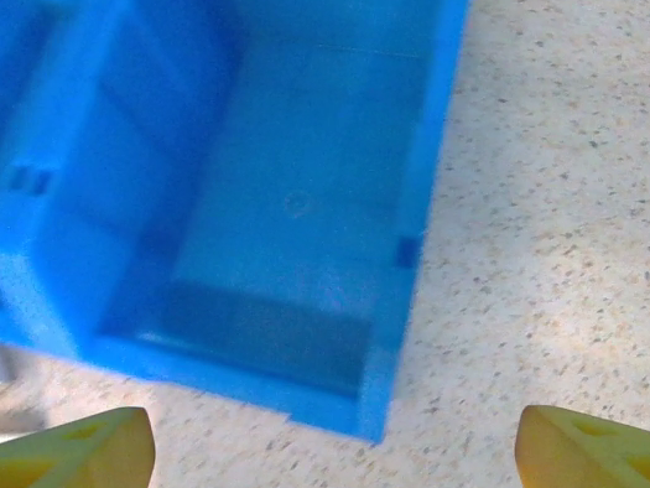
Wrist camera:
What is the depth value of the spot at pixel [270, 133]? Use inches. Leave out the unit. 11.9
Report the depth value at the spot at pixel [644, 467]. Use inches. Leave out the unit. 2.7
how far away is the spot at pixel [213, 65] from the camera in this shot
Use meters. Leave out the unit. 0.287
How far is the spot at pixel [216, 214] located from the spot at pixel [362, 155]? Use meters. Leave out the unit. 0.094
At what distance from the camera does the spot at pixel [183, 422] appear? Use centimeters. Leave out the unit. 26.3
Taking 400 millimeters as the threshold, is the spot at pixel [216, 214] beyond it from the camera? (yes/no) No
